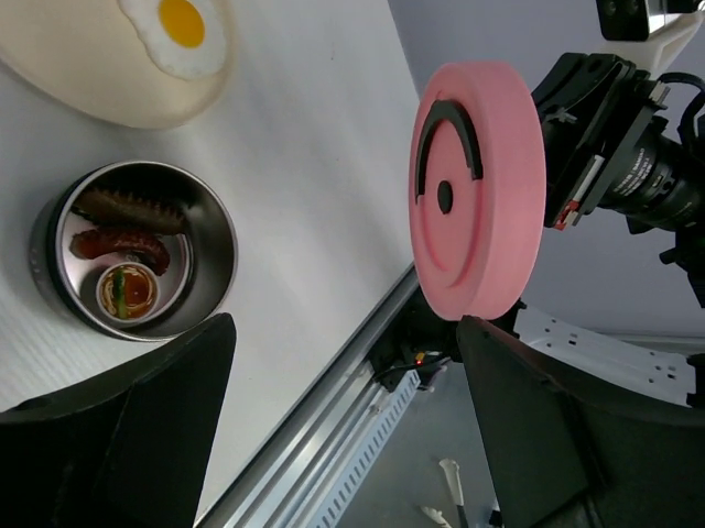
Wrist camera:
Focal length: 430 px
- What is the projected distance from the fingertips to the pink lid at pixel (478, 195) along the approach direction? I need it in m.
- roughly 0.053 m
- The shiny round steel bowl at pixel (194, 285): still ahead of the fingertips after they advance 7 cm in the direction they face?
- yes
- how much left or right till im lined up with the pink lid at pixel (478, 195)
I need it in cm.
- 5.2 cm right
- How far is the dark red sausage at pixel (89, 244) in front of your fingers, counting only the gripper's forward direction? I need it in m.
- roughly 0.115 m
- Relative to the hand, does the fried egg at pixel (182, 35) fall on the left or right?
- left
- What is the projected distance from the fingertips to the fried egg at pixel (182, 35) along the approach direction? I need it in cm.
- roughly 28.8 cm
